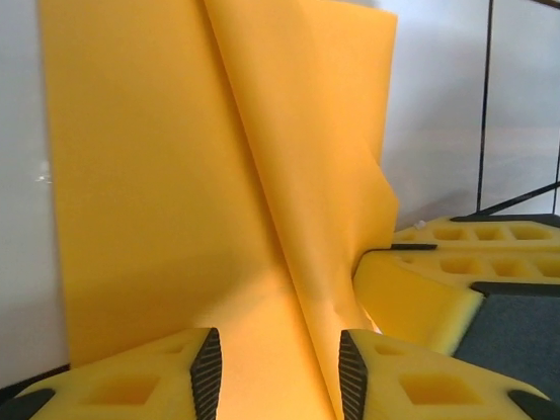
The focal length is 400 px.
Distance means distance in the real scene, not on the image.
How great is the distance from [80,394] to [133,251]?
3.2cm

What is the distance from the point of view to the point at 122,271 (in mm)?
87

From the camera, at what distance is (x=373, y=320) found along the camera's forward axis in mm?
126

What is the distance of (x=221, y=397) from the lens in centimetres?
10.9

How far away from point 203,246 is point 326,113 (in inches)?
1.92

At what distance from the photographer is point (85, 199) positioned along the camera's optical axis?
0.080 meters

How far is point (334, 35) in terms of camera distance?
0.369ft

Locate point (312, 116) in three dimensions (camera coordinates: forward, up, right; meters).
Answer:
(0.104, 0.024, 0.008)

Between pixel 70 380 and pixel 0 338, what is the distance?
0.79 inches

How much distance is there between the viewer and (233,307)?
0.107m

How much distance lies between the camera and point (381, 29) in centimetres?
12.4

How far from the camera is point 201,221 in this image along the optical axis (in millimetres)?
97

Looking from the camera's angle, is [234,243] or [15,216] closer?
[15,216]

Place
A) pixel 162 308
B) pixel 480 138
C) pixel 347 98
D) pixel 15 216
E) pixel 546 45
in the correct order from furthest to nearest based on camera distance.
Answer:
pixel 546 45 > pixel 480 138 > pixel 347 98 > pixel 162 308 > pixel 15 216

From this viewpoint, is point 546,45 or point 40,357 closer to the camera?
point 40,357

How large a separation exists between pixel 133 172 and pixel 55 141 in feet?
0.053

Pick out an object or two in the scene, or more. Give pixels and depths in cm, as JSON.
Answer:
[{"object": "orange paper", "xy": [155, 178], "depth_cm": 8.8}]

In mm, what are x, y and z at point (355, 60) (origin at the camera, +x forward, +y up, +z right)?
(119, 45, 23)
